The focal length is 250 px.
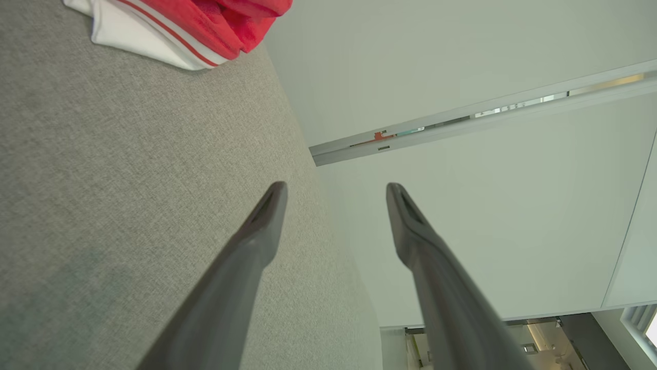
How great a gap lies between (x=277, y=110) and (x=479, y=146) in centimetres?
63.1

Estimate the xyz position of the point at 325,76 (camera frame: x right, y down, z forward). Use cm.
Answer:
(-0.8, -27.3, 67.8)

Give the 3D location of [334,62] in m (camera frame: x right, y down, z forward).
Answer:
(0.017, -0.301, 0.657)

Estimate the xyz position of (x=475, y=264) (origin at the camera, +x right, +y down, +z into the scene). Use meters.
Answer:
(0.569, 0.342, 0.957)

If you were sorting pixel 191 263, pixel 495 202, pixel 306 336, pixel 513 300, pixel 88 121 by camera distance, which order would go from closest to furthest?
1. pixel 88 121
2. pixel 191 263
3. pixel 306 336
4. pixel 495 202
5. pixel 513 300

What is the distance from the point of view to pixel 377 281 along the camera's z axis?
1.079 metres

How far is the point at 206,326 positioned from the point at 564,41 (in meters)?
0.853

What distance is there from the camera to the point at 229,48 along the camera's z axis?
0.638 ft

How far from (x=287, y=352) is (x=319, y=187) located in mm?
260

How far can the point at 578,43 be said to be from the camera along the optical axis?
0.560 metres

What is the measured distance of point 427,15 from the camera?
1.893 ft

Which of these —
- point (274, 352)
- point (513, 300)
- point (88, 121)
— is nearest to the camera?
point (88, 121)

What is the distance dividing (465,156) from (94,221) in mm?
818

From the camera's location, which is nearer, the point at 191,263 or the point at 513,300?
the point at 191,263

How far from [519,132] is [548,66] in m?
0.176

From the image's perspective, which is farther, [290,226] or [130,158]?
[290,226]

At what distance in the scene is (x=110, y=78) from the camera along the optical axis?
146mm

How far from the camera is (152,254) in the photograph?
0.500 ft

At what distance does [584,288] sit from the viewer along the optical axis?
0.953 metres

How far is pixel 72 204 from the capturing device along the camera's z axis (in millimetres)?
120

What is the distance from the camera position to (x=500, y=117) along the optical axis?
67.3 cm

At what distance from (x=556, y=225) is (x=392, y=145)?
2.106 ft

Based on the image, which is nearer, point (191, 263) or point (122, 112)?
point (122, 112)
